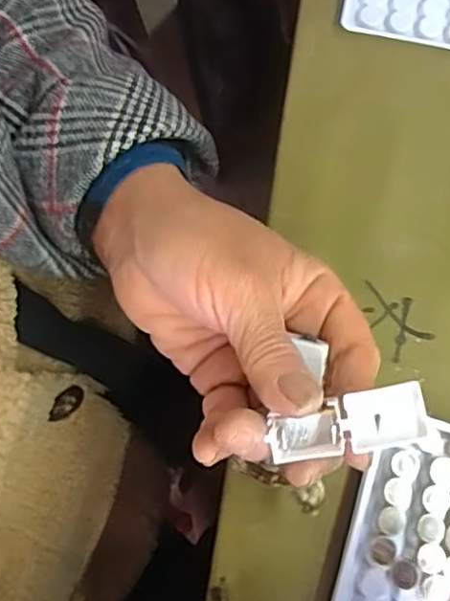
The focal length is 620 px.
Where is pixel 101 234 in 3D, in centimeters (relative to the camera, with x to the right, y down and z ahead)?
(-5.5, -3.0, 28.4)

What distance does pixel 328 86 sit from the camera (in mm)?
309

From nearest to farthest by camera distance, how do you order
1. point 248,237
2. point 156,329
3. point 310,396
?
point 310,396 < point 248,237 < point 156,329

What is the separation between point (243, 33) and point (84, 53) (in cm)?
68.8

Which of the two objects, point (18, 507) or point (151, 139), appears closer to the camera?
point (151, 139)

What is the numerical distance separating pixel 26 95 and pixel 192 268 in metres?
0.140

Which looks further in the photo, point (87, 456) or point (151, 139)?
point (87, 456)

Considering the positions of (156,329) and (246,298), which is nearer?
(246,298)

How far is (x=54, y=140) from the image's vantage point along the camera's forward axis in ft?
0.947

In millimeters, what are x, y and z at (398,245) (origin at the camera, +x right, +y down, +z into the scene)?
(84, -27, 294)

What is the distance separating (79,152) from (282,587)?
0.207 m

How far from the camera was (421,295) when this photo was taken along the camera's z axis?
0.293m

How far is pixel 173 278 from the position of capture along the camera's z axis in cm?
24.7

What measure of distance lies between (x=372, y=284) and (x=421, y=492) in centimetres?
9.3

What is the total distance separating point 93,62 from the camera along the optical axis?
322 mm

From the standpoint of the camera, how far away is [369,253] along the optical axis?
0.295 metres

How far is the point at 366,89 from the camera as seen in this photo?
30.6cm

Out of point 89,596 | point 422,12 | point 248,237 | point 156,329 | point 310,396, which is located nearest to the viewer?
point 310,396

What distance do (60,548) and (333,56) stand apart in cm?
30.9

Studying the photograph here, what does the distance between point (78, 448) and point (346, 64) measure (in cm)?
26.4

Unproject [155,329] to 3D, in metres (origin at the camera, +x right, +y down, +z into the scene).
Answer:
(-0.029, 0.011, 0.275)

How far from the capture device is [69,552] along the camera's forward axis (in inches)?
15.41

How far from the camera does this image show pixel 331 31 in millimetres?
310
